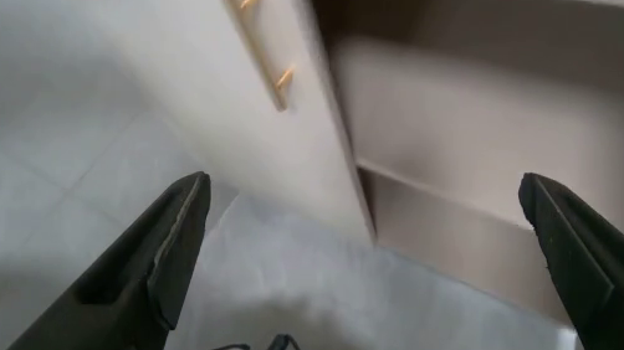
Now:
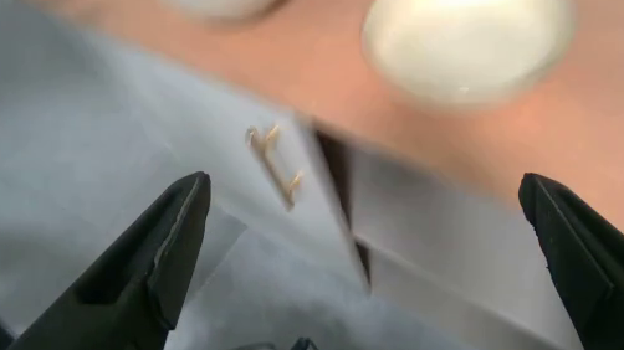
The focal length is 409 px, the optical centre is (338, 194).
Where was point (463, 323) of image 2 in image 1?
[482, 266]
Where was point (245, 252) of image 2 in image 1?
[237, 217]
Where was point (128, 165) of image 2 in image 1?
[95, 106]
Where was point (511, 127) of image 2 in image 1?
out of view
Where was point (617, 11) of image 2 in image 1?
out of view
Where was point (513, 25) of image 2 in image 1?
out of view
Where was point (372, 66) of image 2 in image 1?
out of view
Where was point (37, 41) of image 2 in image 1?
out of view
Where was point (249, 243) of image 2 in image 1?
[240, 207]
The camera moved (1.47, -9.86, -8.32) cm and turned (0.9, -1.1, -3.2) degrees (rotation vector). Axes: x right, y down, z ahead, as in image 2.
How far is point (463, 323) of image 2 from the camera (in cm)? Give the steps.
Match in image 1: (482, 266)
Lens distortion: small
Without the rotation = (482, 266) rotated by (-0.9, 1.1, 3.2) degrees = (487, 281)
Disparity in y = 281 − 323 = -42 px
Pixels from centre = 281 − 194 = 87 px
Depth = (focal length × move down − pixels from centre × move ahead) / disparity = (409 × (-9.86) − 87 × (-8.32)) / (-42) = (-4032.74 − (-723.84)) / (-42) = -3308.9 / (-42) = 78.8 cm
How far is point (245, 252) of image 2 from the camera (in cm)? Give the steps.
Match in image 1: (237, 217)
Lens distortion: small
Without the rotation = (237, 217) rotated by (-0.9, 1.1, 3.2) degrees = (244, 218)
Disparity in y = 218 − 252 = -34 px
Pixels from centre = 218 − 194 = 24 px
Depth = (focal length × move down − pixels from centre × move ahead) / disparity = (409 × (-9.86) − 24 × (-8.32)) / (-34) = (-4032.74 − (-199.68)) / (-34) = -3833.06 / (-34) = 112.7 cm
